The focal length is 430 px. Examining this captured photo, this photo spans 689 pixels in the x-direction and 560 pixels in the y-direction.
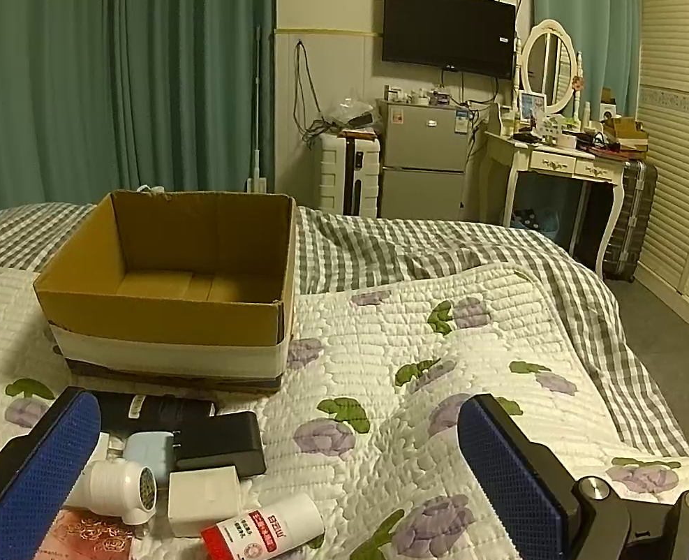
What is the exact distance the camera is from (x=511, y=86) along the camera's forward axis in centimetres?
208.0

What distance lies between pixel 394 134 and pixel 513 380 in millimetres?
1679

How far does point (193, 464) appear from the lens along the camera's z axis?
284mm

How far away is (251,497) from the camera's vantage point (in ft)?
0.947

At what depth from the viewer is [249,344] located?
1.098ft

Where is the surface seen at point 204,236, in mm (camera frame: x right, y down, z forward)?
(-161, -50, 479)

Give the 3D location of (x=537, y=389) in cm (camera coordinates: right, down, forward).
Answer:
(15.7, 8.7, 31.4)

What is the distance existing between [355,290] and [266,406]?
0.195 m

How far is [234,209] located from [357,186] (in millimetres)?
1494

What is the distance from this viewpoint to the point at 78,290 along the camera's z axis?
1.212ft

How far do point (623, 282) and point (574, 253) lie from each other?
1.271 ft

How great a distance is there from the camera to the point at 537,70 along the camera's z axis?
200.8 centimetres

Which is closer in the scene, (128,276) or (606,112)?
(128,276)

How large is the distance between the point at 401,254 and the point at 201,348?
29.3cm

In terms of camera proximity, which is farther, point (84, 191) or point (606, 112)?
point (606, 112)

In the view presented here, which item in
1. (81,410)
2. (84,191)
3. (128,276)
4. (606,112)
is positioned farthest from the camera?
(606,112)

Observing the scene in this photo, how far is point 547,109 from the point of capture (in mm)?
2053

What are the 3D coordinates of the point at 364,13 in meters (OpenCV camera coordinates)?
(0.150, -1.370, 1.931)

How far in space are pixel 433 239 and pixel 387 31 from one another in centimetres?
172.4

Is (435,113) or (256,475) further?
(435,113)

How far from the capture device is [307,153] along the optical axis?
7.381ft

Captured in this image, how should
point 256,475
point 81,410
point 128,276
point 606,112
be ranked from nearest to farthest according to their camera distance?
point 81,410
point 256,475
point 128,276
point 606,112

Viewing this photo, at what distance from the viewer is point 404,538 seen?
0.640 feet
